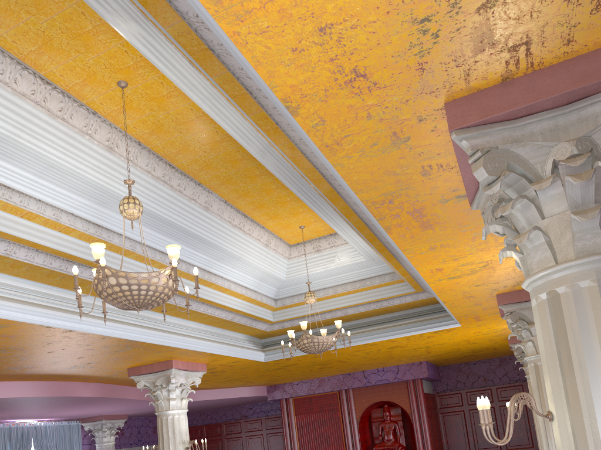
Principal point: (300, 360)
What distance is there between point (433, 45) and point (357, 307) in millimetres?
7286

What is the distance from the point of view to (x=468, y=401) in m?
15.5

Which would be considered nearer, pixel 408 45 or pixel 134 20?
pixel 408 45

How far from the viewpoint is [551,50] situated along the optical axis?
2218 mm

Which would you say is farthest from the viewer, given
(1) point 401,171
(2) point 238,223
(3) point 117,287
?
(2) point 238,223

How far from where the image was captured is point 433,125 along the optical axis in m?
2.68

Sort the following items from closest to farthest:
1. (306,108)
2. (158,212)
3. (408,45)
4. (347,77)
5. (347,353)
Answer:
1. (408,45)
2. (347,77)
3. (306,108)
4. (158,212)
5. (347,353)

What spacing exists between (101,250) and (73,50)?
5.55 feet

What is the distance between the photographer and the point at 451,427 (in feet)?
51.1

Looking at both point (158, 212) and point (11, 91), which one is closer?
point (11, 91)

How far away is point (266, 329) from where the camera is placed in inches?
398

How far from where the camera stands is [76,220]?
5382mm

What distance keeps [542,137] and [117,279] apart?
3.00 meters

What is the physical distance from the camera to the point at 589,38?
217 cm

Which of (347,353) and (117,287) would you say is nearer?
(117,287)

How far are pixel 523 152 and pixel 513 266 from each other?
10.9ft

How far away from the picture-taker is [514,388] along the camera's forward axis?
49.0 ft

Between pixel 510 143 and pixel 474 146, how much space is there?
0.56 ft

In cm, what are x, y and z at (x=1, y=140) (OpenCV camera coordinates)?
(-255, -187, 429)

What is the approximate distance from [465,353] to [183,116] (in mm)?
10193

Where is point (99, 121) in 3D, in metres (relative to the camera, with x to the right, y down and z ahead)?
(-1.94, -2.31, 4.86)

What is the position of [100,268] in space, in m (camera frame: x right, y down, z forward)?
(-1.53, -0.71, 3.85)

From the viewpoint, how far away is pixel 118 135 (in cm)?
510
